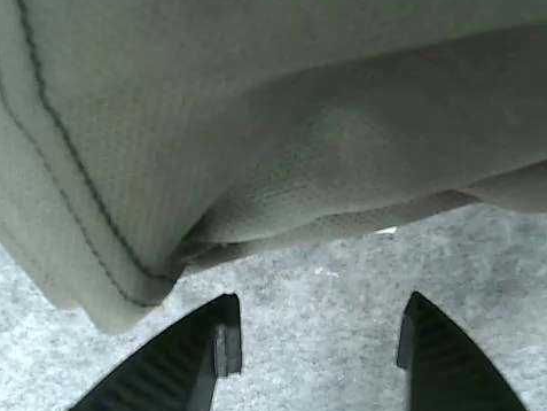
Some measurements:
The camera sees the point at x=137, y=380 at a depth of 0.097 metres.
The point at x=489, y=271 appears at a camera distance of 0.152 metres.
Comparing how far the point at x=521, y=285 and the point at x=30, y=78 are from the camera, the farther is the point at x=521, y=285.
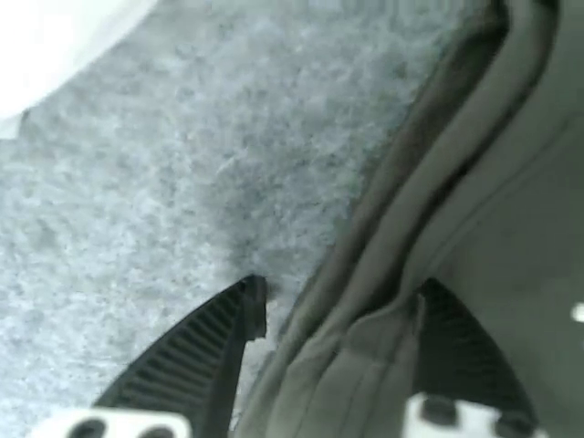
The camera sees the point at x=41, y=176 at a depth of 0.097 metres.
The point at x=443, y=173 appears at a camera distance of 0.093 metres.
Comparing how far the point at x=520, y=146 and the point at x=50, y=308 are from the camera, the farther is the point at x=50, y=308.
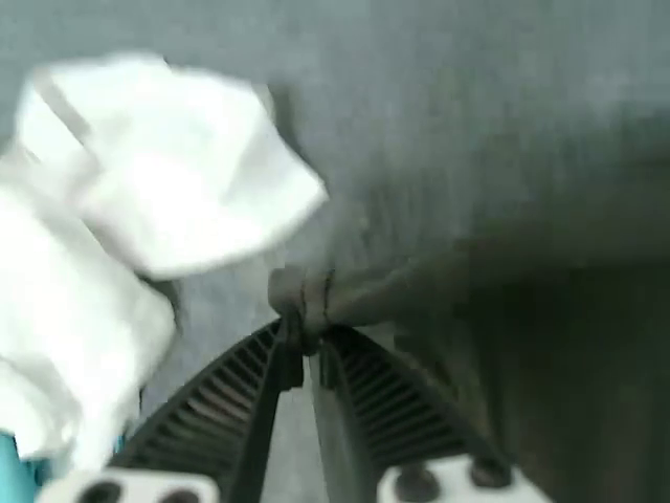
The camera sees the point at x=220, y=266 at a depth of 0.242 metres.
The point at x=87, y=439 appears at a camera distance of 0.221 metres.
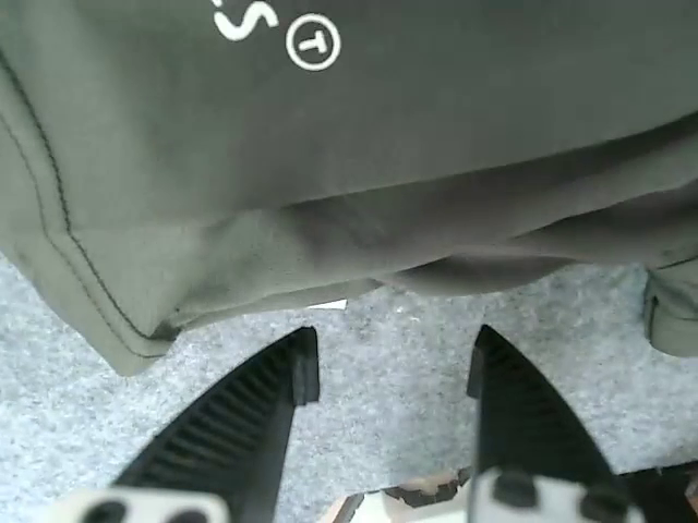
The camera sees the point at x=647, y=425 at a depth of 0.242 metres.
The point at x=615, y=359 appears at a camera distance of 0.207 metres.
